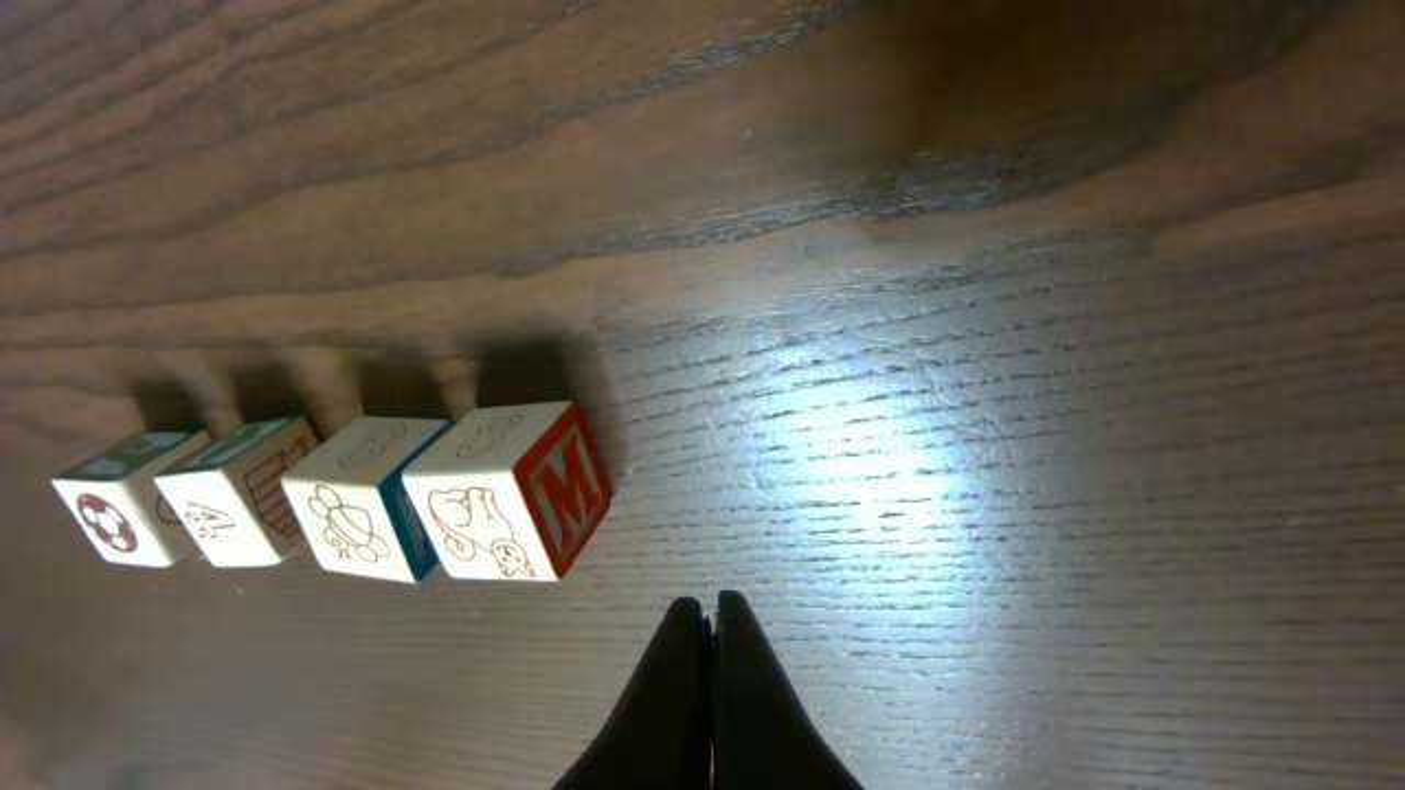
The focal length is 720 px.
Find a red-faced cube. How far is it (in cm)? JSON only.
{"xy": [506, 481], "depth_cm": 14.4}
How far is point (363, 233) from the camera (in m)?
0.165
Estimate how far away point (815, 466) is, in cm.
15.6
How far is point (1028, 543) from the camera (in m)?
0.148
